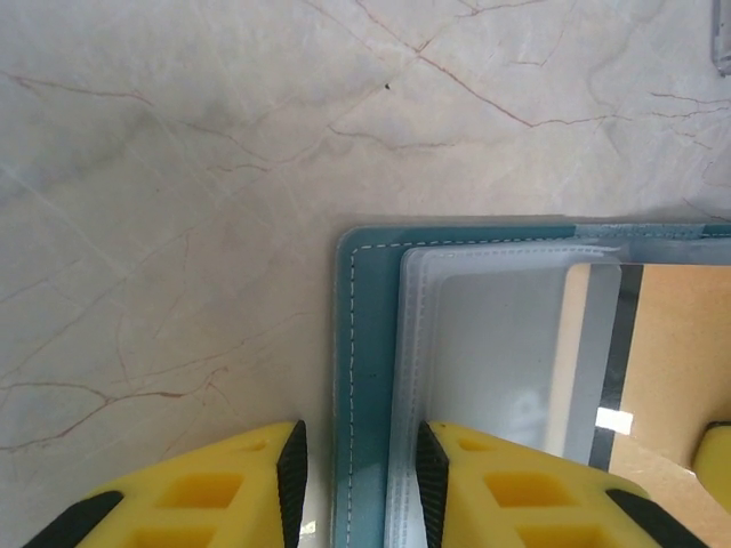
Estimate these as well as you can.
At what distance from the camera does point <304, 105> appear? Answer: Around 76 millimeters
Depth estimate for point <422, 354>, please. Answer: Around 93 millimeters
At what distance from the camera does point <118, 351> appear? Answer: Around 75 millimeters
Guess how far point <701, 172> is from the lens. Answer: Around 119 millimeters
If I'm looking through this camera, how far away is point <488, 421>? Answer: Around 106 millimeters
